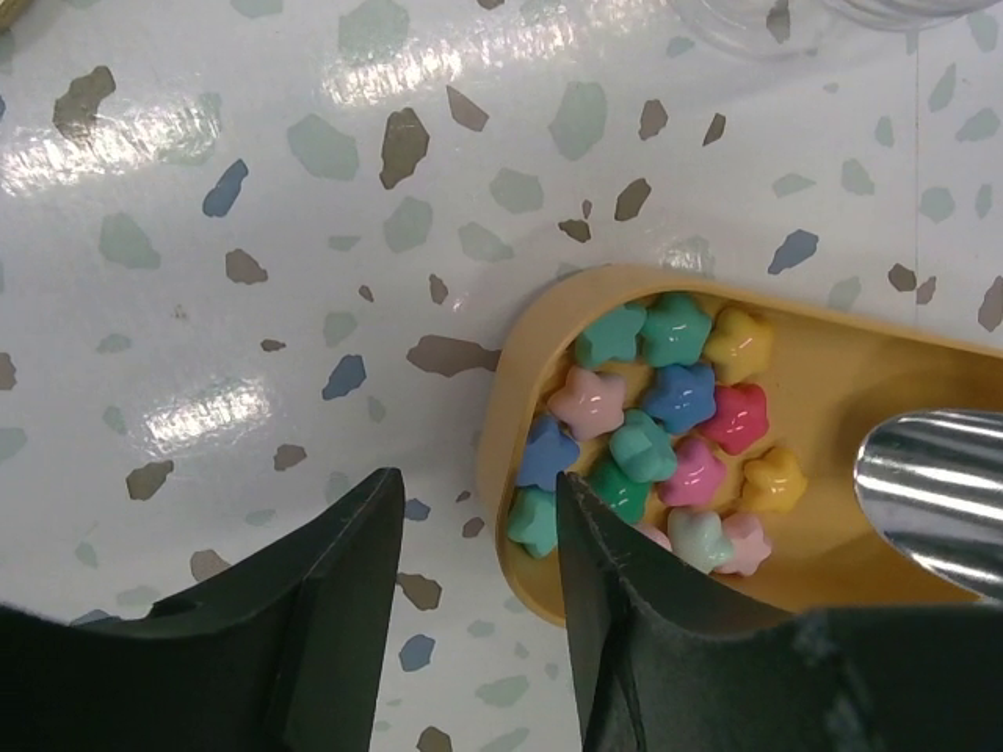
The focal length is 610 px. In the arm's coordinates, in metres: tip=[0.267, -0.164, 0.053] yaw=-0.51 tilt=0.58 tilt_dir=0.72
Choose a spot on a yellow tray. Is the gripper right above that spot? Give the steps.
Yellow tray: pixel (843, 372)
Spot straight below the gripper: (453, 420)
Offset right in the picture: about 0.139 m
Offset up in the picture: about 0.008 m
Picture right, in the arm's axes = (cos(yaw), sin(yaw)) = (cos(-0.51), sin(-0.51)) = (0.873, -0.488)
Picture up, in the arm's axes = (-sin(yaw), cos(yaw)) = (0.488, 0.873)
Move = offset right * picture right + offset up * picture up = 0.139 * (0.873, -0.488) + 0.008 * (0.488, 0.873) = (0.125, -0.061) m
Goal = tip + move = (0.267, -0.164) + (0.125, -0.061) = (0.392, -0.225) m
Distance to move = sqrt(0.125^2 + (-0.061)^2) = 0.139 m
Lined up (within 0.02 m)? 0.139 >= 0.02, so no
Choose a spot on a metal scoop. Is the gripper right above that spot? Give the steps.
Metal scoop: pixel (928, 469)
Spot straight below the gripper: (453, 420)
Offset right in the picture: about 0.145 m
Offset up in the picture: about -0.014 m
Picture right, in the arm's axes = (cos(yaw), sin(yaw)) = (cos(-0.51), sin(-0.51)) = (0.873, -0.488)
Picture up, in the arm's axes = (-sin(yaw), cos(yaw)) = (0.488, 0.873)
Move = offset right * picture right + offset up * picture up = 0.145 * (0.873, -0.488) + (-0.014) * (0.488, 0.873) = (0.120, -0.083) m
Goal = tip + move = (0.267, -0.164) + (0.120, -0.083) = (0.387, -0.247) m
Distance to move = sqrt(0.120^2 + (-0.083)^2) = 0.146 m
Lined up (within 0.02 m)? 0.146 >= 0.02, so no
